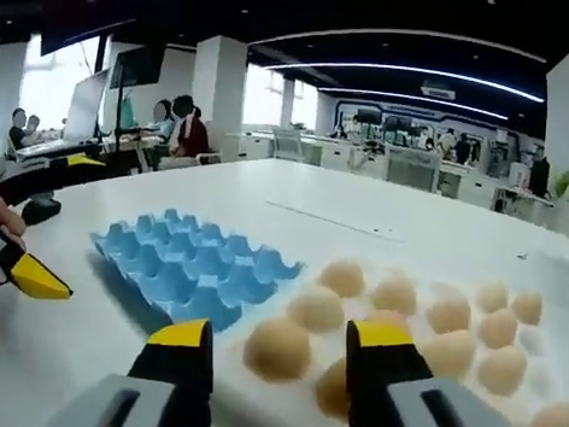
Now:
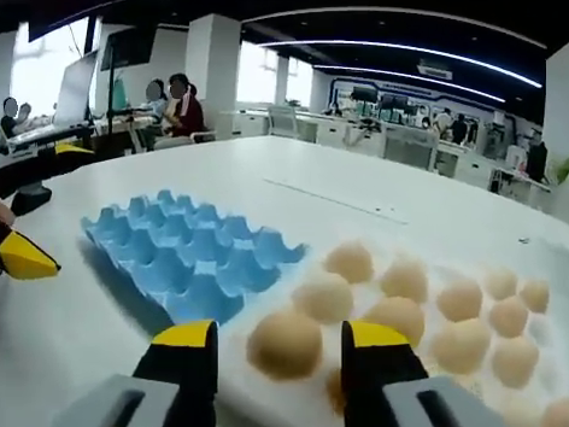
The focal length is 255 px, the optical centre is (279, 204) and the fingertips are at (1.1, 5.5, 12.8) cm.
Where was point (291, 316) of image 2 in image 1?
[285, 324]
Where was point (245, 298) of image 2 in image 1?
[243, 309]
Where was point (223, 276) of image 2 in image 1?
[224, 289]
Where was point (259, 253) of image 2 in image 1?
[258, 270]
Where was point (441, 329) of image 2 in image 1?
[429, 340]
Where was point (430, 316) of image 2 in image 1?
[418, 328]
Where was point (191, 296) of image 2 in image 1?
[193, 306]
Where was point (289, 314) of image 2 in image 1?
[283, 322]
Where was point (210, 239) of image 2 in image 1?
[213, 255]
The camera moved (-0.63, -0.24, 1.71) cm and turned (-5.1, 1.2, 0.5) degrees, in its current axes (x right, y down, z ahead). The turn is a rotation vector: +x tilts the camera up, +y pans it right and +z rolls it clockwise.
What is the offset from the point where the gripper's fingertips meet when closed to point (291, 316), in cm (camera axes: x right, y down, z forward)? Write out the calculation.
In image 1: (285, 324)
Lens distortion: too large to triangulate
Depth by eye ~ 13.3 cm
Right of the camera ~ 0.7 cm
Down from the camera ~ 6.3 cm
Offset = (right, down, depth) - fingertips = (0.7, 6.3, 13.3) - (1.1, 5.5, 12.8) = (-0.4, 0.8, 0.5) cm
Between the fingers? maybe
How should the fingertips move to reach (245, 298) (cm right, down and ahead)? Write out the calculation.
In image 1: (243, 309)
Lens distortion: too large to triangulate
Depth by eye ~ 16.8 cm
Right of the camera ~ -2.4 cm
Down from the camera ~ 6.5 cm
Offset = (right, down, depth) - fingertips = (-2.4, 6.5, 16.8) - (1.1, 5.5, 12.8) = (-3.5, 1.0, 4.0) cm
Between the fingers? no
